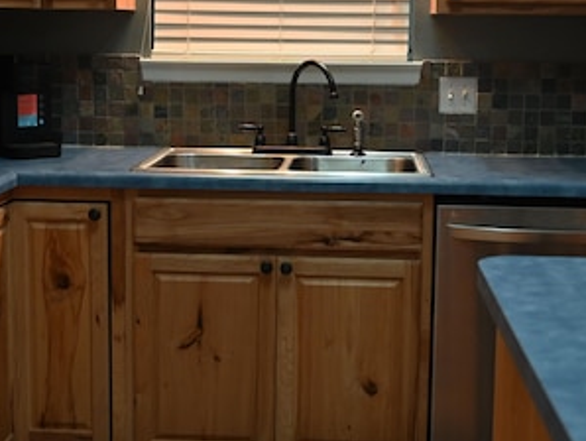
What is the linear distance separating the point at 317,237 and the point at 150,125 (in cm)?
86

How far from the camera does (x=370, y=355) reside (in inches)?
111

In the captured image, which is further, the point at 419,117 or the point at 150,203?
the point at 419,117

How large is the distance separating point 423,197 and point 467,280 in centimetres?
25

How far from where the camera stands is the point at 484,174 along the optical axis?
2.84 meters

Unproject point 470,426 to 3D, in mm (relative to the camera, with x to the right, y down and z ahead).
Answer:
(479, 551, 2826)

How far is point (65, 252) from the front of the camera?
2.80 metres

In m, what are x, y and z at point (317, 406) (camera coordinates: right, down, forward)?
(0.07, 0.50, 2.84)

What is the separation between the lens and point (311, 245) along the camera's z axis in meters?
2.77

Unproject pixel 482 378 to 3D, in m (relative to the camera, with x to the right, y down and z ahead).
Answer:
(0.51, 0.42, 2.79)

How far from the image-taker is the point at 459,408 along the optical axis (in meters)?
2.82

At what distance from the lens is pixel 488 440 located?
2838 millimetres

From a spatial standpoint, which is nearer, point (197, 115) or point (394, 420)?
point (394, 420)

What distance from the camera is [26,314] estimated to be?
2.81 metres

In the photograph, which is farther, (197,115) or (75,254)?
(197,115)

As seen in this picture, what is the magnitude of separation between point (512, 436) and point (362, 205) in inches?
54.3

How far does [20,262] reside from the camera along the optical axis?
2.78 metres

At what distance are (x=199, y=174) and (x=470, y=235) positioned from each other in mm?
732

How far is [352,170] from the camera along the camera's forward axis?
3.23 meters

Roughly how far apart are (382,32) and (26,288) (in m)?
1.37

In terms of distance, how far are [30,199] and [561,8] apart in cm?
156
